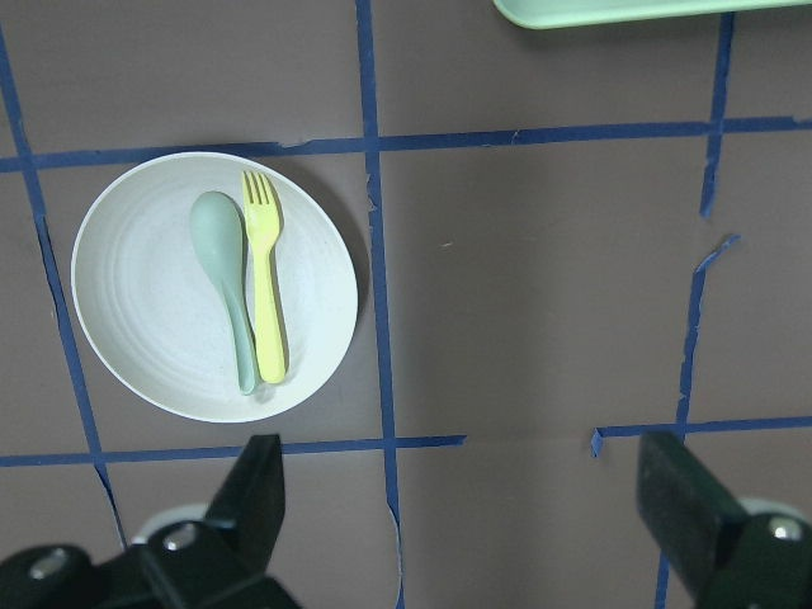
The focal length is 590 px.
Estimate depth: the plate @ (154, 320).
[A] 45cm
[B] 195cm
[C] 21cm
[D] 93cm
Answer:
[A] 45cm
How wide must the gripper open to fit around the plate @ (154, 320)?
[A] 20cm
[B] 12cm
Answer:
[A] 20cm
